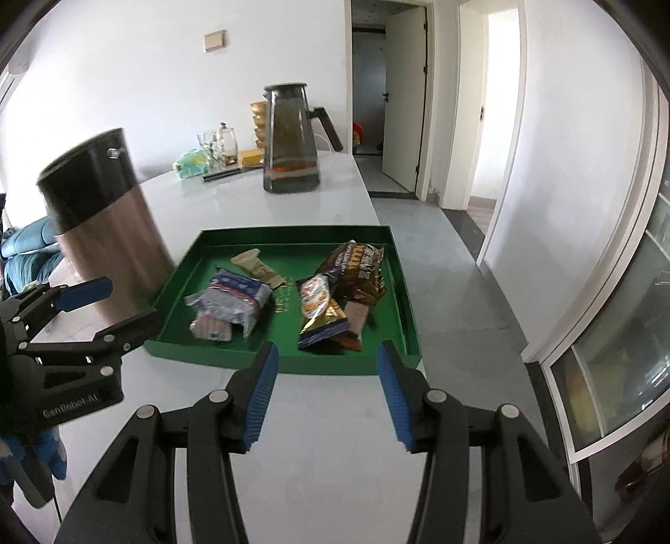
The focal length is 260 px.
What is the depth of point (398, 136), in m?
2.31
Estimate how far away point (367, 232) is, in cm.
37.0
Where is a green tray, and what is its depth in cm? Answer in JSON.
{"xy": [289, 362], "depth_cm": 22.3}
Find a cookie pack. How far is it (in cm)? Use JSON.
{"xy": [320, 309], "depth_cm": 24.4}
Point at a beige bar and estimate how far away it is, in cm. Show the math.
Location: (257, 267)
Edges: (240, 253), (284, 284)
Size in the image = sqrt((284 - 240)^2 + (284 - 253)^2) = 54 px
Physical size: about 6.9 cm
Depth = focal length * physical size / size in the image = 260 * 6.9 / 54 = 33.2 cm
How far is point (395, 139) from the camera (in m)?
2.38
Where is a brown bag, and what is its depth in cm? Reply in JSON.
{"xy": [360, 267], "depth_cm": 28.4}
